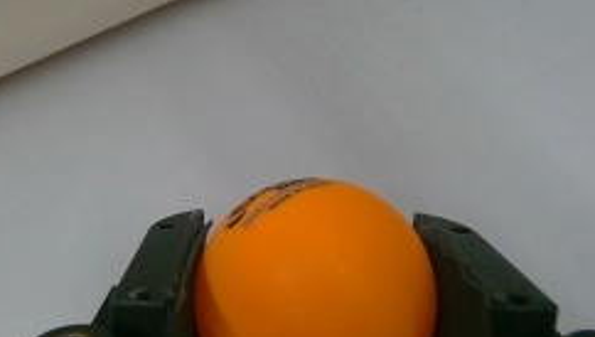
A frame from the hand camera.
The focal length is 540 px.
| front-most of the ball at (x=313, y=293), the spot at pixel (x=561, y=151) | the ball at (x=313, y=293) |
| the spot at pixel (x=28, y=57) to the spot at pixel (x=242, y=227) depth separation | 7.0 centimeters |
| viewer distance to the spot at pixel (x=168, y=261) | 7.7 centimeters |
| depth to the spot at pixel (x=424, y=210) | 13.0 centimeters |
